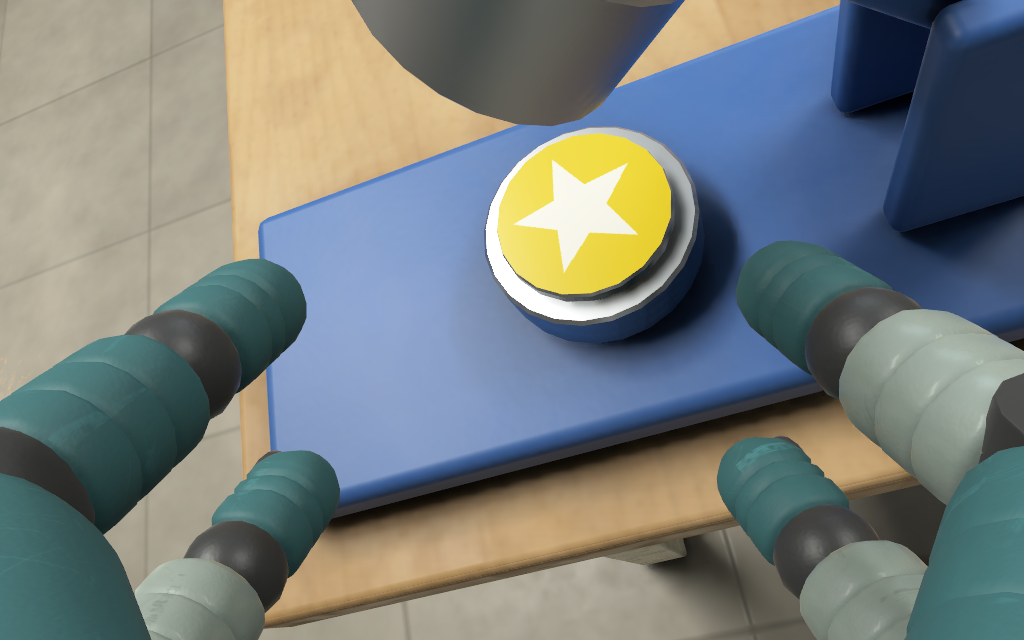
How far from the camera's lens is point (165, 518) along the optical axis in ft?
4.027

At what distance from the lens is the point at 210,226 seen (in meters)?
1.412

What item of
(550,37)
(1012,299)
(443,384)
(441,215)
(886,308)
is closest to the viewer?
(886,308)

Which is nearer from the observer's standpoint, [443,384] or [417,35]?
[417,35]

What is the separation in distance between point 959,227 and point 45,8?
2184 millimetres

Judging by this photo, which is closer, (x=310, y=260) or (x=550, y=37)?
(x=550, y=37)

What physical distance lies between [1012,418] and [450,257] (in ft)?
0.737

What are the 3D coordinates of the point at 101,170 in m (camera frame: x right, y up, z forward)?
(-0.862, 0.314, 1.566)

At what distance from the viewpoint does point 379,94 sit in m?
0.351

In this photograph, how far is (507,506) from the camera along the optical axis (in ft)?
0.874

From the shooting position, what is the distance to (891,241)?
230 millimetres

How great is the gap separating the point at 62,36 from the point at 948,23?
6.828ft

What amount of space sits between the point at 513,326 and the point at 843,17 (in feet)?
0.453

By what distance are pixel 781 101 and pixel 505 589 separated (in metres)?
0.881

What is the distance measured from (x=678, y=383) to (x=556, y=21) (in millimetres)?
142

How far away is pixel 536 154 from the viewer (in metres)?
0.250

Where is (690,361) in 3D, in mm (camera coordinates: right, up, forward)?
(57, -13, 238)

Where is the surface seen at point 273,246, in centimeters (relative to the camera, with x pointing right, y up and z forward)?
(-9.9, 3.1, 31.0)

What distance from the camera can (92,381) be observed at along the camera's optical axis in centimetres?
8.2

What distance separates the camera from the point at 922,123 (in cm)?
17.8

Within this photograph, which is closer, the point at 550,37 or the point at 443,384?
the point at 550,37

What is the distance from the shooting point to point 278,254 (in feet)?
1.009

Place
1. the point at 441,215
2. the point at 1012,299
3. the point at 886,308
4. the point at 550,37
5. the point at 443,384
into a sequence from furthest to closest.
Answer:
1. the point at 441,215
2. the point at 443,384
3. the point at 1012,299
4. the point at 550,37
5. the point at 886,308
